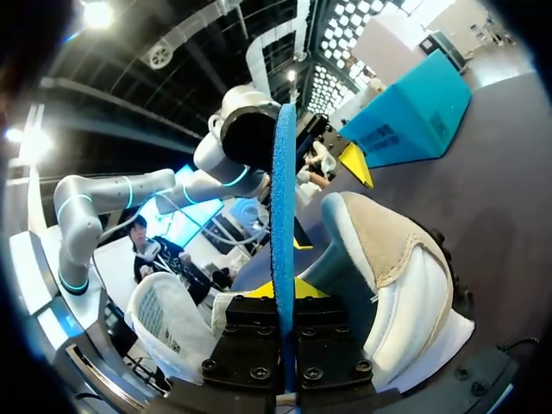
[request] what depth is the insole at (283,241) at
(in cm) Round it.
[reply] 7
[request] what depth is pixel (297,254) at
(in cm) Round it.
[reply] 42
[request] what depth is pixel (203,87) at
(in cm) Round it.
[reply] 406
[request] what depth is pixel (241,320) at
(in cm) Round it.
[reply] 7
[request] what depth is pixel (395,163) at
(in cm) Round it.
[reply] 35
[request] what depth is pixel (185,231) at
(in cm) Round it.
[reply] 165
